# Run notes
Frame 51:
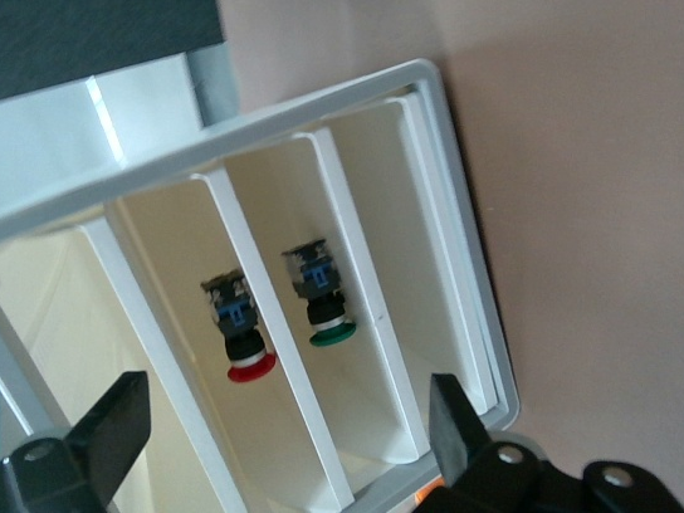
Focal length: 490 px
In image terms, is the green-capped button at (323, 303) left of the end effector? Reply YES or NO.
NO
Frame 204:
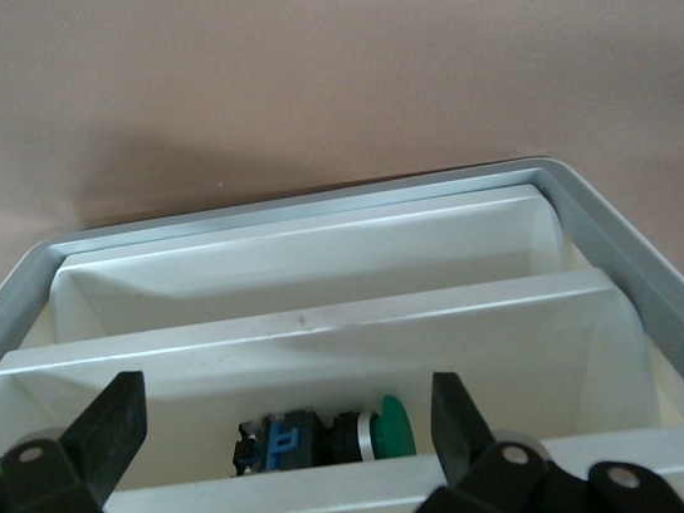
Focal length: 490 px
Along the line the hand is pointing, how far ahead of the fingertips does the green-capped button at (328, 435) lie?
4.8 centimeters
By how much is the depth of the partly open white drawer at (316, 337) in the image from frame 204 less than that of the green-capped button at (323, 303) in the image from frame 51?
18.4 centimeters
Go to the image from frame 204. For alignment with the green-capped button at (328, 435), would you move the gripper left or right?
right
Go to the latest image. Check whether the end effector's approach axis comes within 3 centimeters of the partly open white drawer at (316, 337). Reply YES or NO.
YES
